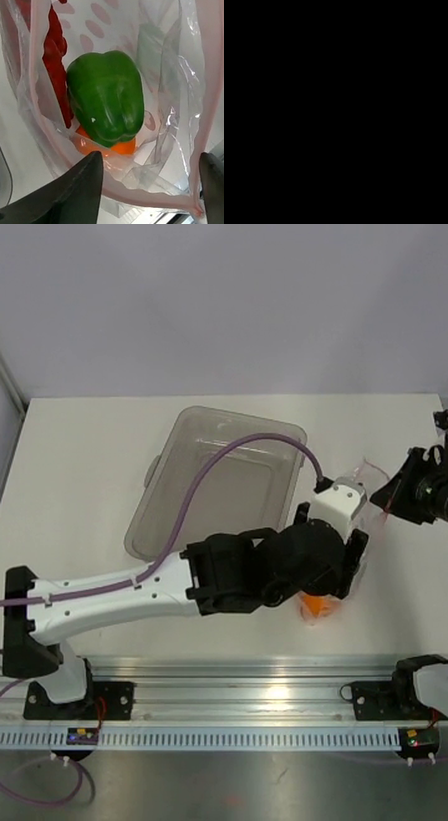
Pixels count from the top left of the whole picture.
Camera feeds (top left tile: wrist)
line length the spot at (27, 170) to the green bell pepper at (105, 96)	18 cm.
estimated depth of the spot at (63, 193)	10 cm.
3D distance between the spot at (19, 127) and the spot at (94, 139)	15 cm.
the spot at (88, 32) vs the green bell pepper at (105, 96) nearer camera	The green bell pepper at (105, 96).
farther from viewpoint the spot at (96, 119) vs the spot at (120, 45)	The spot at (120, 45).
